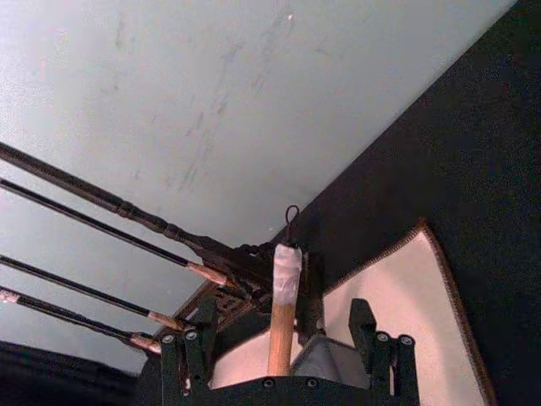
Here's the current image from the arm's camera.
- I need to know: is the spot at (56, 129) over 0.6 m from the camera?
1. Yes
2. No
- 2
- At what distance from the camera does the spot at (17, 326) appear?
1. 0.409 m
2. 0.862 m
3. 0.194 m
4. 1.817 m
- 2
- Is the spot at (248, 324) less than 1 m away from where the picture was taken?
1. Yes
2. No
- 1
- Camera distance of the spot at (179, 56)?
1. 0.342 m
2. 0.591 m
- 1
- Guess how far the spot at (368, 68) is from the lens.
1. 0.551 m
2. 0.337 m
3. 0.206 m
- 2
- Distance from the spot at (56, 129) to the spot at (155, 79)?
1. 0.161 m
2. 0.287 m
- 1
